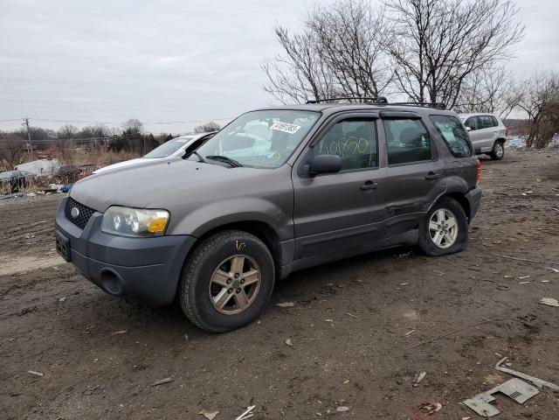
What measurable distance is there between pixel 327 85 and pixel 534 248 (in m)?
18.6

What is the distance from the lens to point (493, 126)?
57.4ft

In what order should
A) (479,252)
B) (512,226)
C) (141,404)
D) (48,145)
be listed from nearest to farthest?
(141,404), (479,252), (512,226), (48,145)

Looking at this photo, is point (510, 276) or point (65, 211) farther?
point (510, 276)

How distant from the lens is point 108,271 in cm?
312

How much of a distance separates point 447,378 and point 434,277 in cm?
187

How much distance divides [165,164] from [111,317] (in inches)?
56.1

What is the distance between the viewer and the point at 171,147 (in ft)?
32.8

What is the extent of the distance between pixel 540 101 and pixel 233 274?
31898 millimetres

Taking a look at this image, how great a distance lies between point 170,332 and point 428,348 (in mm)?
1929

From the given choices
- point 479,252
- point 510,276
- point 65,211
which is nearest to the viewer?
point 65,211

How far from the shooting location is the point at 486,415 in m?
2.44

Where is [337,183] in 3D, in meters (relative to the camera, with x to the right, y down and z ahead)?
(0.52, -0.24, 4.00)

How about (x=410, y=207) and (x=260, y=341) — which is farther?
(x=410, y=207)

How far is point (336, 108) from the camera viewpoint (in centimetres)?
424

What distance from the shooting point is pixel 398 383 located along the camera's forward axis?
275 centimetres

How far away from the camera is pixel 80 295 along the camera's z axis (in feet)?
14.0

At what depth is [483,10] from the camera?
21.3 metres

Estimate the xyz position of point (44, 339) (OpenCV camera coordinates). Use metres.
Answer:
(-1.80, 0.99, 3.42)

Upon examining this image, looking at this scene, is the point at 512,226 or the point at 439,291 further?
the point at 512,226

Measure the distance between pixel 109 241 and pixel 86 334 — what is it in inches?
35.8

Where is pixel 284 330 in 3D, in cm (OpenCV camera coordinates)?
(4, 93, 347)

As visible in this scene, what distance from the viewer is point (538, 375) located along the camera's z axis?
9.14 ft
